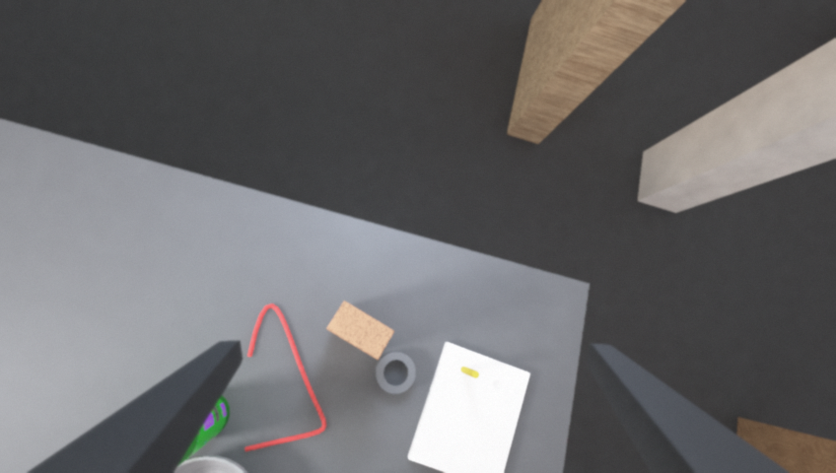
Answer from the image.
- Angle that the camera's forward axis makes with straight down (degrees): 15 degrees
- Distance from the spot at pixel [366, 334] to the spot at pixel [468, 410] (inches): 8.2 in
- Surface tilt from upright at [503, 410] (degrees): 90 degrees
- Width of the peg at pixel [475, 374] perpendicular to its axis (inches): 0.4 in
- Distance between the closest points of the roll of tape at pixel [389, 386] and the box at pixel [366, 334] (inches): 0.5 in
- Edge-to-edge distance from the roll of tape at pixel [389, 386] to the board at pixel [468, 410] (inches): 1.1 in
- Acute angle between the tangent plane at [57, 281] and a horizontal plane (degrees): 0 degrees
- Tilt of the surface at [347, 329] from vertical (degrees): 90 degrees
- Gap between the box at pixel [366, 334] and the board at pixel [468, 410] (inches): 3.3 in
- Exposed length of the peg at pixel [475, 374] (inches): 2.2 in
